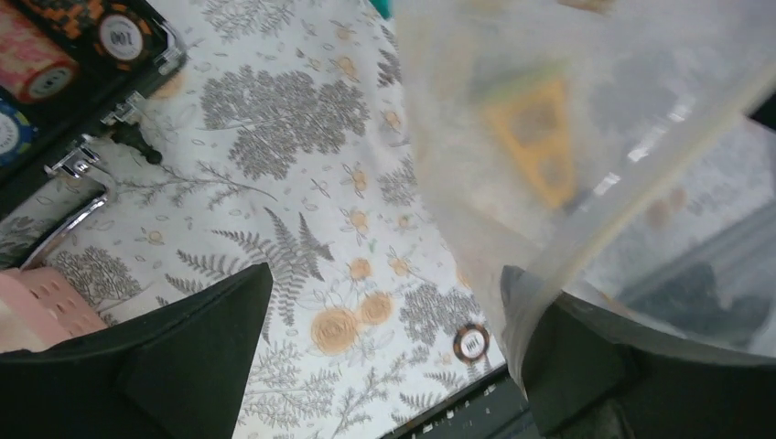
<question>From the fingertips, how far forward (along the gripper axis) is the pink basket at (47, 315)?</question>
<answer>0.4 inches.</answer>
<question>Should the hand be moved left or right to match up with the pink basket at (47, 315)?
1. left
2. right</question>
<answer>1</answer>
